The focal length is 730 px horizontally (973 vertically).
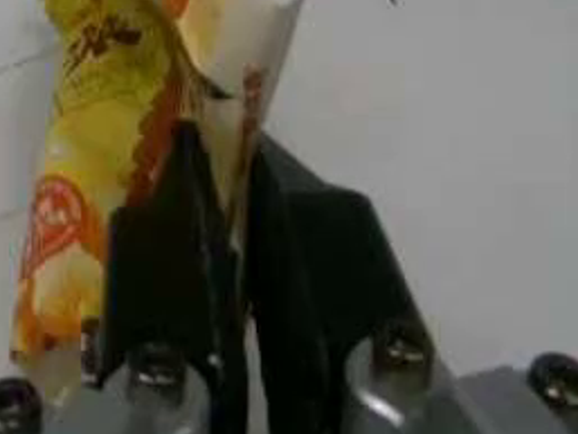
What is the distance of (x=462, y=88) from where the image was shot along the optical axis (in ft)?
0.548

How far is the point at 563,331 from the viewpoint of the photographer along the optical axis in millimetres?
138

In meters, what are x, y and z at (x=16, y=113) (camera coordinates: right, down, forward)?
(-0.063, -0.018, 0.159)

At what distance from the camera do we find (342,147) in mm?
158

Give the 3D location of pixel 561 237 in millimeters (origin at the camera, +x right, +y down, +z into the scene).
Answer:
(50, 3, 148)

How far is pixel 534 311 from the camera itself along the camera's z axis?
13.9cm

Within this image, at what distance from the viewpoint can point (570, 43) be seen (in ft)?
0.575

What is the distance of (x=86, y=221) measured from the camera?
0.395ft

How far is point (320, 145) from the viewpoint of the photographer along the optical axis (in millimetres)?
158

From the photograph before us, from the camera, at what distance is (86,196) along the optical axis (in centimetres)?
12.2

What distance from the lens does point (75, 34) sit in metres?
0.136

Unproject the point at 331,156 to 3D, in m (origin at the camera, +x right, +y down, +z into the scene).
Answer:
(0.008, -0.010, 0.156)
